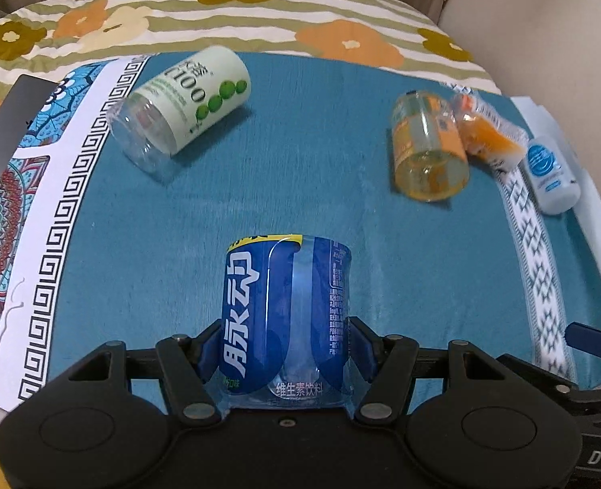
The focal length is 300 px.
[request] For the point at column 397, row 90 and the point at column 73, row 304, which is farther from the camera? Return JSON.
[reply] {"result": "point at column 397, row 90"}
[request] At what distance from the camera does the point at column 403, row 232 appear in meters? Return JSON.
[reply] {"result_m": 0.223}
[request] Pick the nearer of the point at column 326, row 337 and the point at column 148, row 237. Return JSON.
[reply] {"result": "point at column 326, row 337"}
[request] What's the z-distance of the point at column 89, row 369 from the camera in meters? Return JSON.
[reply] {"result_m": 0.071}
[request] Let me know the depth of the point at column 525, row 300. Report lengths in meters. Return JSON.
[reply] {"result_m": 0.217}
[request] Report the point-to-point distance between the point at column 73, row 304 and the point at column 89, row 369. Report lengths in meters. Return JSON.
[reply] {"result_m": 0.132}
